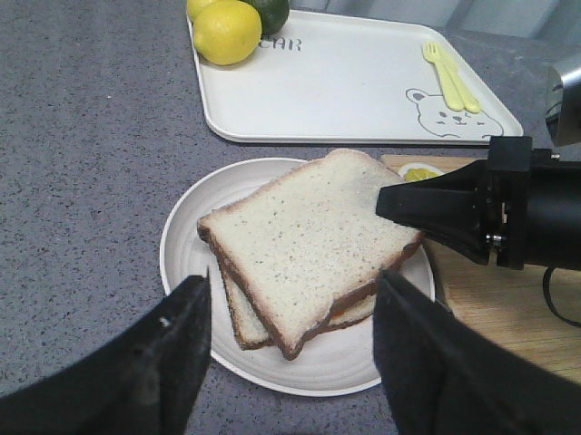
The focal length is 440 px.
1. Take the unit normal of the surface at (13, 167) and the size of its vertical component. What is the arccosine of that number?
0 degrees
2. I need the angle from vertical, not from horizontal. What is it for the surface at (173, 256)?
32 degrees
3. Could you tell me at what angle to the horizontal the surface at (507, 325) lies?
0 degrees
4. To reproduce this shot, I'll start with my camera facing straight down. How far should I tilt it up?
42 degrees
